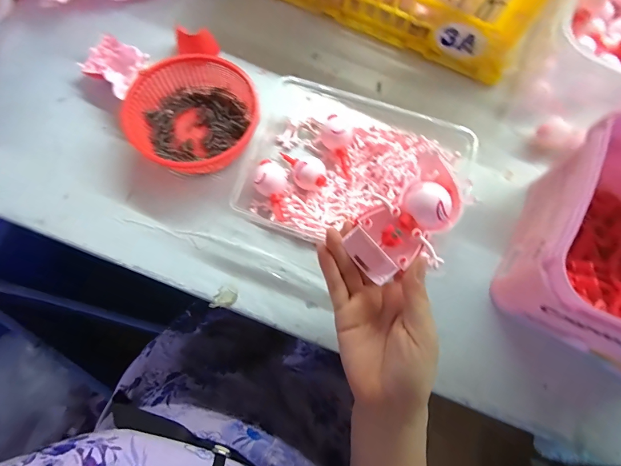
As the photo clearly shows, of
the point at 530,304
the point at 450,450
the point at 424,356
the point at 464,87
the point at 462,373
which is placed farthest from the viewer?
the point at 450,450

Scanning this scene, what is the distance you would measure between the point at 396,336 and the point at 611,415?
244mm

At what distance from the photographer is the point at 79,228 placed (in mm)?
355

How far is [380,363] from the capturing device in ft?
0.836

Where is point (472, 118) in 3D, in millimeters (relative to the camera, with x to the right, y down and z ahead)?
(203, -144, 425)

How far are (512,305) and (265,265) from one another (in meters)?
0.241

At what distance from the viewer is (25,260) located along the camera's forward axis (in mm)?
765

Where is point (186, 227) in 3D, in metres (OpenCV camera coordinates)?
(-0.132, -0.006, 0.361)

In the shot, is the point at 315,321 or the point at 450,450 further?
the point at 450,450

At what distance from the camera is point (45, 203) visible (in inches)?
14.18

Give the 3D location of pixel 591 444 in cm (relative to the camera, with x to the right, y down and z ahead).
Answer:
(25.2, 19.0, 30.5)

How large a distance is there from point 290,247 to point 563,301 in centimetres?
23.4

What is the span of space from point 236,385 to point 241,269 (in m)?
0.219

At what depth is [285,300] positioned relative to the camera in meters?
0.342

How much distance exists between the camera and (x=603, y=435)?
30.6 cm

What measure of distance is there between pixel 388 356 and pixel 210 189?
0.826 ft

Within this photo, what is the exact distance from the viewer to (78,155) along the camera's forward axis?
1.253 ft

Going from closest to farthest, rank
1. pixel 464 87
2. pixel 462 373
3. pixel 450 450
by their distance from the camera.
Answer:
pixel 462 373, pixel 464 87, pixel 450 450

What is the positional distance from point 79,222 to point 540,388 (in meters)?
0.493

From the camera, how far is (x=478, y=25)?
0.384 meters

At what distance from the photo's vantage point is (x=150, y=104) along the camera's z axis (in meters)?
0.382

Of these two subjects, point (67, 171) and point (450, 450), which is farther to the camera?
point (450, 450)

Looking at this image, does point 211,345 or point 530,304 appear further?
point 211,345
